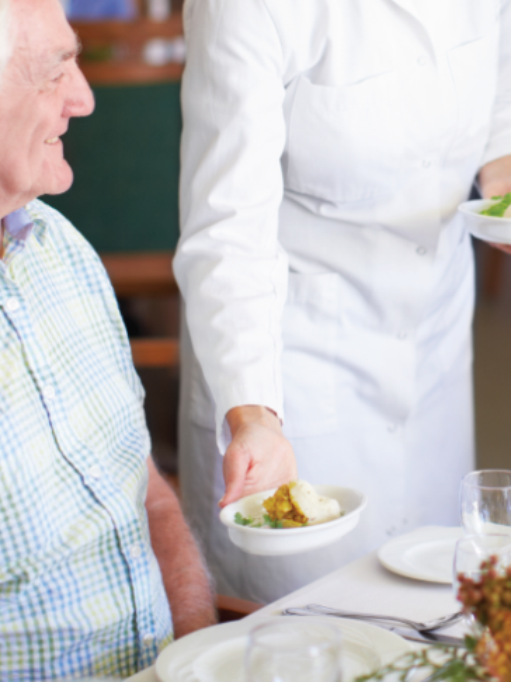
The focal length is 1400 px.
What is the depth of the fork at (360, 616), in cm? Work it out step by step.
Opposite edges: (282, 612), (459, 620)
Actual size ≈ 17.8 cm
Size in pixels = √((459 − 282)² + (620 − 612)²) = 177 px
Distance from the camera = focal length × actual size ÷ size in pixels = 1400 × 17.8 ÷ 177 = 140.8 cm
